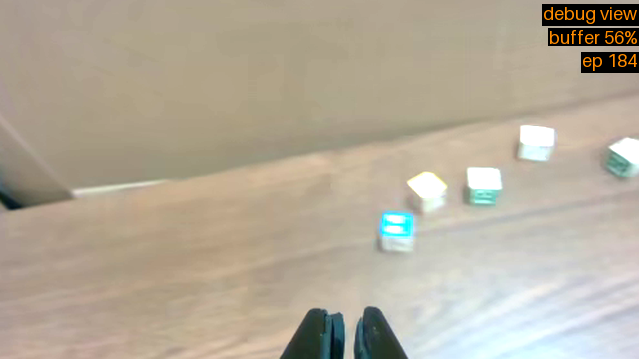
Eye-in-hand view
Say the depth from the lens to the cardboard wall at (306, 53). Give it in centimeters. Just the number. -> 51.0
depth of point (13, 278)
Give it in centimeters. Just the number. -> 53.7
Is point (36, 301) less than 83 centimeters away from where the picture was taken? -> Yes
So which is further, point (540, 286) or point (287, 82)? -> point (287, 82)
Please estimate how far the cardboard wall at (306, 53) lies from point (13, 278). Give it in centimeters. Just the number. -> 46.6
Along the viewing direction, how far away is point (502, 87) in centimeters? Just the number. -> 55.3
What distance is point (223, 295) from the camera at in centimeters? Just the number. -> 46.8
